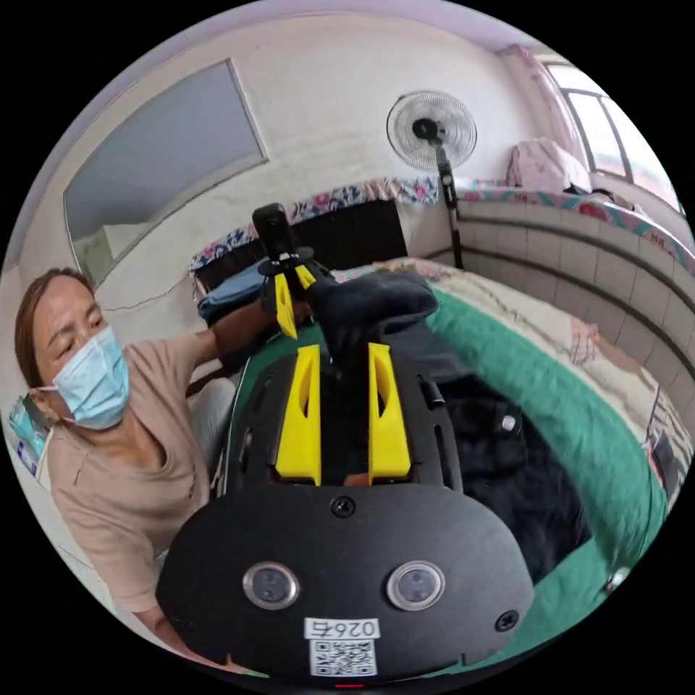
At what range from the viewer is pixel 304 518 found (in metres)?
0.041

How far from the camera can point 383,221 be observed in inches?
40.23

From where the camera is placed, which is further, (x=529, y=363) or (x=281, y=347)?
(x=281, y=347)

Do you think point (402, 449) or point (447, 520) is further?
point (402, 449)

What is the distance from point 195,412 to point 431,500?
612mm

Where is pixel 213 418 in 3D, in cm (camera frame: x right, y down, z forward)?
(-35.4, 17.6, 44.8)

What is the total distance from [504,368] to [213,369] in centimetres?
174.5

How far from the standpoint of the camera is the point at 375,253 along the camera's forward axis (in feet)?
3.664

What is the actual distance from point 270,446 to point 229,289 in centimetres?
76.2

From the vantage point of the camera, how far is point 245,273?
0.765m

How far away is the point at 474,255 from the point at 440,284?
79.7 cm

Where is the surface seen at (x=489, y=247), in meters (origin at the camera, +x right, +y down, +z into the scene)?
(0.872, -0.643, 0.982)

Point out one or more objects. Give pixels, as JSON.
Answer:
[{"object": "dark rolled sleeve", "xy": [376, 300]}]

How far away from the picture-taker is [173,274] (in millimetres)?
932

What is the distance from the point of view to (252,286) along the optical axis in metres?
0.579

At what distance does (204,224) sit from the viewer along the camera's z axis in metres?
0.858

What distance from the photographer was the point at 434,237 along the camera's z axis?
3.933ft
